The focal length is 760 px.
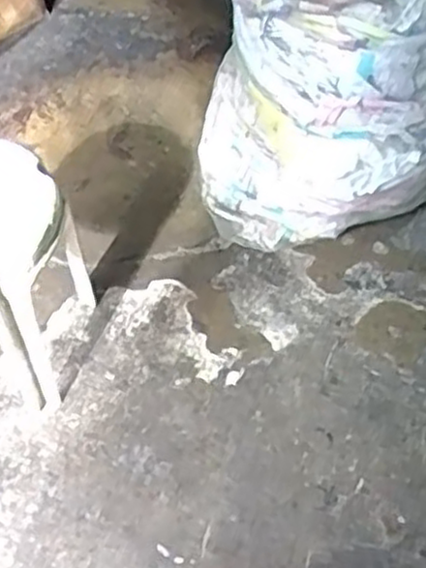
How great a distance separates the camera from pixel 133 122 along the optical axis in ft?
7.164

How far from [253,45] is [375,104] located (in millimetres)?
321

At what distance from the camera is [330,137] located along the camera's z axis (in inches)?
67.54

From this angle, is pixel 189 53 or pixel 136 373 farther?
pixel 189 53

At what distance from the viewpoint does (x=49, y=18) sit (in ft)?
8.315

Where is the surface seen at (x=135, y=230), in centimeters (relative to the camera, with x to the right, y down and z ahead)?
(-19.2, -13.2, 187.1)

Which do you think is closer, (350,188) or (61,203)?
(61,203)

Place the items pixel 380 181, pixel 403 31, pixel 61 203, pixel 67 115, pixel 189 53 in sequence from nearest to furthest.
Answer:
pixel 61 203 < pixel 403 31 < pixel 380 181 < pixel 67 115 < pixel 189 53

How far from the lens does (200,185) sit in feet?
6.574

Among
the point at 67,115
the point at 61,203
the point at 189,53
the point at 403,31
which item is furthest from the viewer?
the point at 189,53

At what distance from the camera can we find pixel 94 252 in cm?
183.4

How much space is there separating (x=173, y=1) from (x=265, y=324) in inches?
55.96

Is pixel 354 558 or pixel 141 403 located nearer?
pixel 354 558

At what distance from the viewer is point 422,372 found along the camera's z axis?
1.674m

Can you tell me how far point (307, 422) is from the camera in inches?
62.75

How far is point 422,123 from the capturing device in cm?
166.5

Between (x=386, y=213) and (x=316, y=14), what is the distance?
1.837ft

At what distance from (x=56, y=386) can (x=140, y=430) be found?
0.200 m

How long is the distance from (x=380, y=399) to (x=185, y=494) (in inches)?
18.08

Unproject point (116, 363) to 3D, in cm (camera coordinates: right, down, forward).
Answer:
(-21.1, 17.3, 167.6)

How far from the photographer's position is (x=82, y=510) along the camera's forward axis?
1452 millimetres

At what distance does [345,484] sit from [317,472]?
5.8 cm

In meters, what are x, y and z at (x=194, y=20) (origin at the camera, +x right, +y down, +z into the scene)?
(-0.064, -0.880, 2.501)
